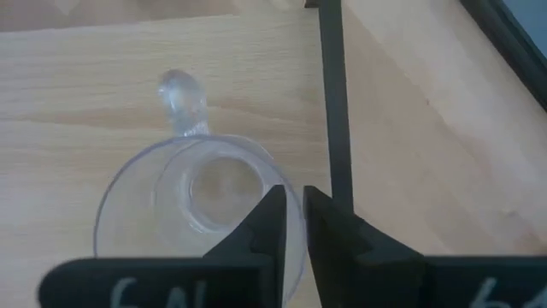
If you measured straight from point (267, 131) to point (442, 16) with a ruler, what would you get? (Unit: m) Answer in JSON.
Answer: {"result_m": 0.28}
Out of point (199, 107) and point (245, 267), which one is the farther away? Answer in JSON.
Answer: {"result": "point (199, 107)"}
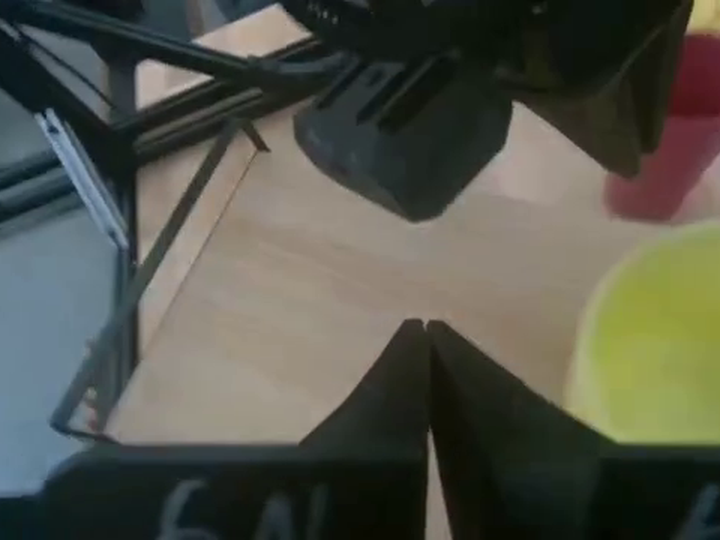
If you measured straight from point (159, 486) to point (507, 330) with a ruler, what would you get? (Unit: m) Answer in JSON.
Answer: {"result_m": 0.22}
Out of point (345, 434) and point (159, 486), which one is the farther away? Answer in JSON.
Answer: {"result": "point (345, 434)"}
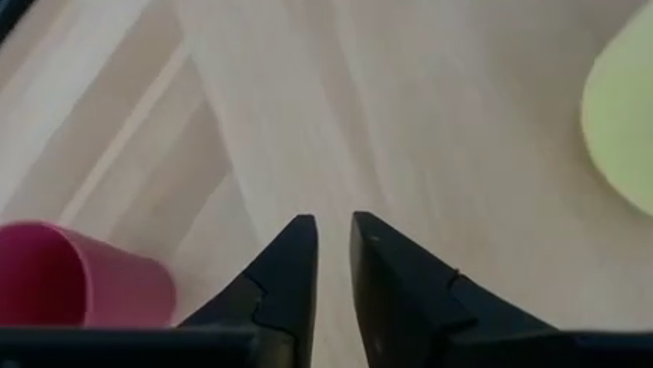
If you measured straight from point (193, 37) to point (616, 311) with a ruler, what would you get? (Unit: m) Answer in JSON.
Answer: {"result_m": 0.20}
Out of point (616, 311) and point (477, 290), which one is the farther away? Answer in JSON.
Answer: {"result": "point (616, 311)"}
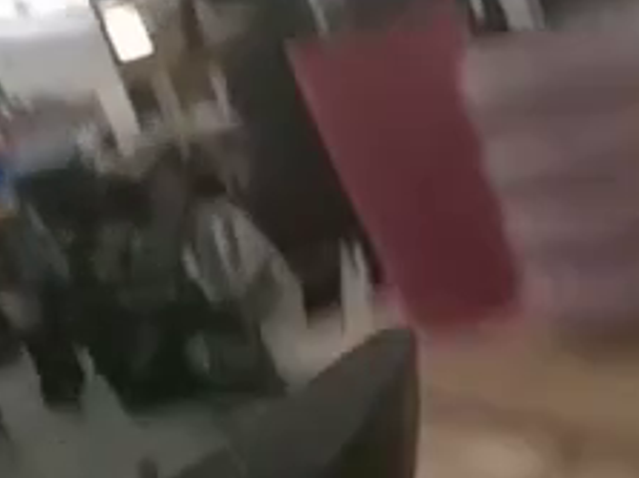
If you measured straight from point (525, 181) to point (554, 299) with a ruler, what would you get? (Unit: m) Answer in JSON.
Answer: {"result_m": 0.04}
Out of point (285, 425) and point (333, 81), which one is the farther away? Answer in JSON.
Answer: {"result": "point (333, 81)"}
